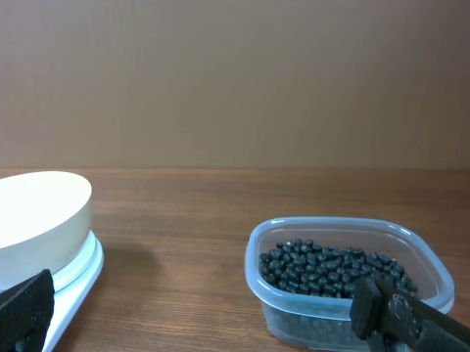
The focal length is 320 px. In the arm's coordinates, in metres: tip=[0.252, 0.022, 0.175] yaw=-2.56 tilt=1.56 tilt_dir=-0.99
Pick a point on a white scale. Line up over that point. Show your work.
White scale: at (75, 285)
Spot straight below the gripper: below the picture
Gap right in the picture ~ -0.151 m
Gap up in the picture ~ 0.182 m
Picture right, in the arm's axes = (cos(yaw), sin(yaw)) = (cos(-2.56), sin(-2.56)) = (-0.836, -0.549)
Picture up, in the arm's axes = (-sin(yaw), cos(yaw)) = (0.549, -0.836)
Move = gap right * picture right + gap up * picture up = -0.151 * (-0.836, -0.549) + 0.182 * (0.549, -0.836) = (0.226, -0.069) m
Goal = tip + move = (0.252, 0.022) + (0.226, -0.069) = (0.478, -0.047) m
Length of the move = sqrt(0.226**2 + (-0.069)**2) = 0.236 m
Lined up before the move (within 0.02 m)? 0.236 >= 0.02, so no
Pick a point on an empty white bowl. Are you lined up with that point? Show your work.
Empty white bowl: at (1, 230)
Spot straight below the gripper: below the picture
Gap right in the picture ~ -0.265 m
Gap up in the picture ~ 0.252 m
Picture right, in the arm's axes = (cos(yaw), sin(yaw)) = (cos(-2.56), sin(-2.56)) = (-0.836, -0.549)
Picture up, in the arm's axes = (-sin(yaw), cos(yaw)) = (0.549, -0.836)
Move = gap right * picture right + gap up * picture up = -0.265 * (-0.836, -0.549) + 0.252 * (0.549, -0.836) = (0.360, -0.065) m
Goal = tip + move = (0.252, 0.022) + (0.360, -0.065) = (0.612, -0.043) m
Length of the move = sqrt(0.360**2 + (-0.065)**2) = 0.366 m
Lined up (within 0.02 m)? 0.366 >= 0.02, so no
